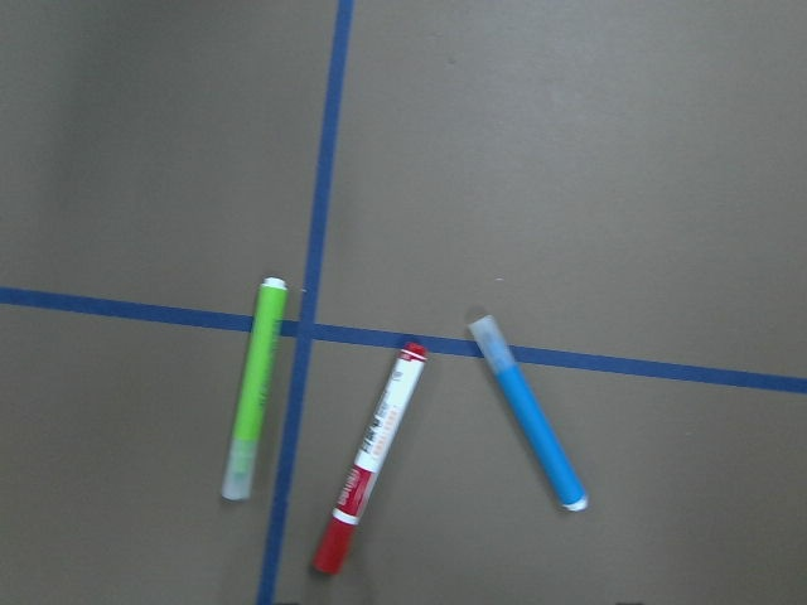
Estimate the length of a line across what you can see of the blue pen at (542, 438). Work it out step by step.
Physical size: about 13.3 cm
Opposite edges: (480, 319), (579, 510)
Size in the image = sqrt((579 - 480)^2 + (510 - 319)^2) = 215 px
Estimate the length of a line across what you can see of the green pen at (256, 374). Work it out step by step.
Physical size: about 13.5 cm
Opposite edges: (234, 499), (275, 277)
Size in the image = sqrt((275 - 234)^2 + (499 - 277)^2) = 226 px
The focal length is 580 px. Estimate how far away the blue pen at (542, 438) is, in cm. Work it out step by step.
Depth = focal length * physical size / size in the image = 580 * 13.3 / 215 = 35.9 cm
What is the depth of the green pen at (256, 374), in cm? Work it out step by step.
Depth = focal length * physical size / size in the image = 580 * 13.5 / 226 = 34.6 cm
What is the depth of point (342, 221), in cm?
37.3
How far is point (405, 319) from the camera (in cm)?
37.1
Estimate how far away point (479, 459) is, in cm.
36.8
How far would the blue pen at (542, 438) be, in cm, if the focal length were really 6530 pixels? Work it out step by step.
Depth = focal length * physical size / size in the image = 6530 * 13.3 / 215 = 403.9 cm
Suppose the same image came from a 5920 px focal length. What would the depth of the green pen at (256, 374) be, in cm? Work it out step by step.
Depth = focal length * physical size / size in the image = 5920 * 13.5 / 226 = 353.6 cm
